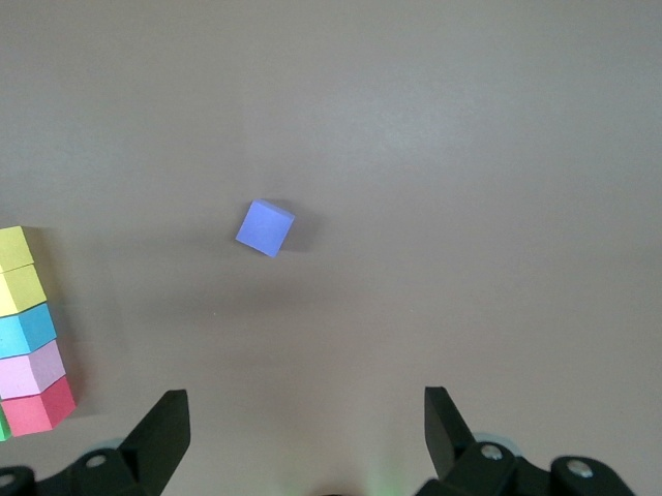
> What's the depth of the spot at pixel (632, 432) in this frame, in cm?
68.1 cm
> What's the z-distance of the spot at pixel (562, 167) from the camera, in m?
0.593 m
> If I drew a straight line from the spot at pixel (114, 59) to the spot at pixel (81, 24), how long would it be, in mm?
61 mm
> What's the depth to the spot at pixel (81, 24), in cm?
54.8 cm
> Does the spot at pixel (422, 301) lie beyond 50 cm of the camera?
yes
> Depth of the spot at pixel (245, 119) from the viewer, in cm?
57.5 cm
